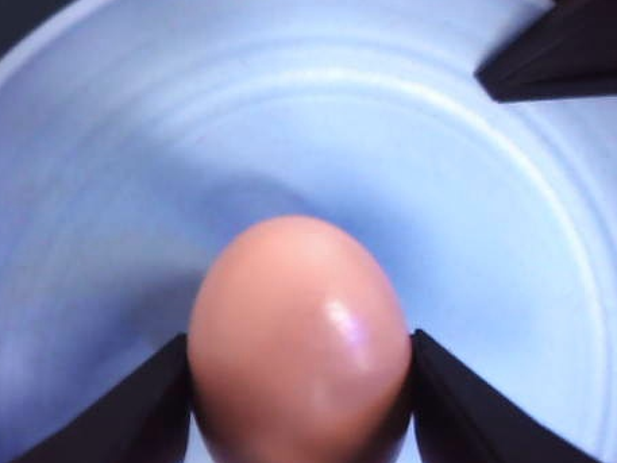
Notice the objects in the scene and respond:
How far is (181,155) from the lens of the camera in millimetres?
146

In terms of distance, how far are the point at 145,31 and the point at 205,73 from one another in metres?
0.017

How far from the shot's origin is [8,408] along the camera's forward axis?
12.7 cm

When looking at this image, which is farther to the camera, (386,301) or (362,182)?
(362,182)

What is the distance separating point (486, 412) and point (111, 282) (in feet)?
0.293

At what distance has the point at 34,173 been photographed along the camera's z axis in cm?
12.7

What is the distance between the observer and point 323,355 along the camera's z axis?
9.8cm

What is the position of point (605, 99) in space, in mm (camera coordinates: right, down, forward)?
(71, -32, 146)

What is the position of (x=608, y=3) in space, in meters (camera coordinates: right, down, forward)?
(0.056, -0.042, 0.112)

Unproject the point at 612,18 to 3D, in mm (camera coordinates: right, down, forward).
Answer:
(57, -40, 114)

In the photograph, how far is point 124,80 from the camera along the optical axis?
13.1 cm

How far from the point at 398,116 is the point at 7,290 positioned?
99mm

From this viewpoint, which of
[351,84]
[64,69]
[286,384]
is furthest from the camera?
[351,84]

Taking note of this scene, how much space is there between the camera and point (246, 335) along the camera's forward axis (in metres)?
0.100

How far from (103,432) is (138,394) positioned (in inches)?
0.45

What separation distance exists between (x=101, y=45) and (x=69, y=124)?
0.059 ft

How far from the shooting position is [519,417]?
91 millimetres

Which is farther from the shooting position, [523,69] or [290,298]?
[523,69]

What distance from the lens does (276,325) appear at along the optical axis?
0.099 metres

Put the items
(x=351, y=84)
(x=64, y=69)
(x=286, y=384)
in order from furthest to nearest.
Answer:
(x=351, y=84) > (x=64, y=69) > (x=286, y=384)

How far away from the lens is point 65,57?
0.396 ft

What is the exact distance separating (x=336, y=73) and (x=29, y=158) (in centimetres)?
7.2

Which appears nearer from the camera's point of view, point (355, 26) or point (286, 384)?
point (286, 384)
